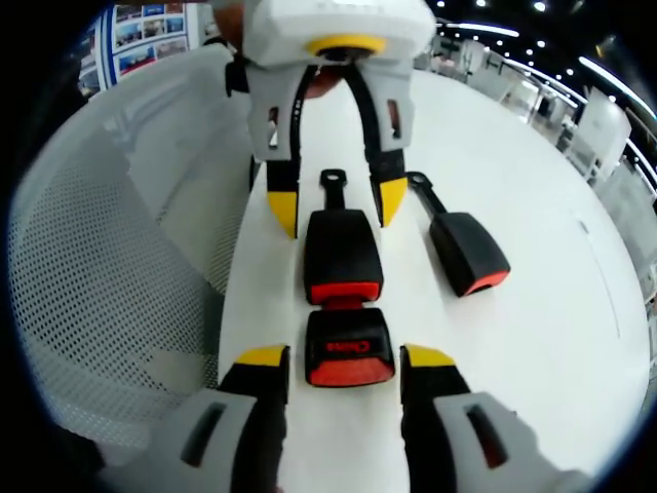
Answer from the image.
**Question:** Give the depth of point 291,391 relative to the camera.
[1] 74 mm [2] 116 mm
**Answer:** 2

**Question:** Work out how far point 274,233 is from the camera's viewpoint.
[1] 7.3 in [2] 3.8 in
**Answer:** 1

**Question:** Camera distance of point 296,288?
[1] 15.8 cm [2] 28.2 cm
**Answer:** 1

